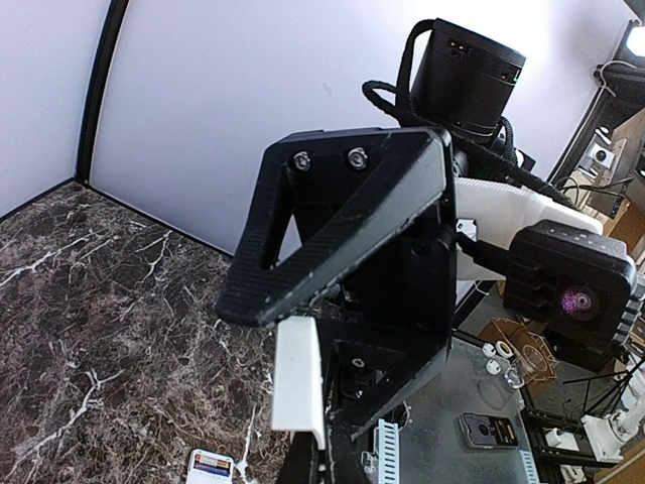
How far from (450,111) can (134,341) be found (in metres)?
0.50

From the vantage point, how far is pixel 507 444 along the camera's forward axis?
55.5cm

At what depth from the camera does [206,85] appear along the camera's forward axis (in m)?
0.64

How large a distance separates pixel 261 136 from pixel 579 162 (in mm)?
684

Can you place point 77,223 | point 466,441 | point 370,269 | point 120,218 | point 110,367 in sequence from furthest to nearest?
point 120,218
point 77,223
point 466,441
point 110,367
point 370,269

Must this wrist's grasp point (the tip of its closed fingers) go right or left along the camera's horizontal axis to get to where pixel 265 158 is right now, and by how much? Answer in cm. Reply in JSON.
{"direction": "left", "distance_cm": 2.1}

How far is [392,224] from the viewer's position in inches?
3.86

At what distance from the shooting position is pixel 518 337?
1.99 m

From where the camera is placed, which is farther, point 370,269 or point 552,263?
point 370,269

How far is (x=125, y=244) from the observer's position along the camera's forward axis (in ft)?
2.01

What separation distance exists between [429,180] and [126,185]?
2.748ft

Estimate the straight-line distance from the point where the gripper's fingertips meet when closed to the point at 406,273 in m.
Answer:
0.08

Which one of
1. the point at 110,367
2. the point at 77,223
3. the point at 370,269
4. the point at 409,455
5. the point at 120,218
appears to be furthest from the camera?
the point at 120,218

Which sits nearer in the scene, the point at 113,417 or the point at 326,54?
the point at 113,417

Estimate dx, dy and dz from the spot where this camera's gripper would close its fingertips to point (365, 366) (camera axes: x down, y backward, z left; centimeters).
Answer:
(0.6, -6.9, -2.3)

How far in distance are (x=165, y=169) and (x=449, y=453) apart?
830 millimetres

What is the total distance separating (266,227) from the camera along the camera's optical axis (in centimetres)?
10.2

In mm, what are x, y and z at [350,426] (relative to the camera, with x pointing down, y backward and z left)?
(69, -118, -14)

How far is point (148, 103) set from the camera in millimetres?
669

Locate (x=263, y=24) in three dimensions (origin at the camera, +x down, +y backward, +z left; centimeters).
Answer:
(-42.1, -57.0, 9.8)

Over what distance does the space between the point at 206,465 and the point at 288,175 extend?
38.4 cm

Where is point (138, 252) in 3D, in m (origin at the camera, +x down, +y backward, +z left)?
(0.018, -0.612, 0.340)

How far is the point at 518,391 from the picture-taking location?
28.78 inches

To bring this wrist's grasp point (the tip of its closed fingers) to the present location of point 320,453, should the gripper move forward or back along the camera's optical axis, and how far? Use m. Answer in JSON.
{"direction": "back", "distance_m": 0.021}

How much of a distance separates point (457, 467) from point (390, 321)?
52.5cm

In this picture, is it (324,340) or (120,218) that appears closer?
(324,340)

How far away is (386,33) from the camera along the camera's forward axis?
0.55 meters
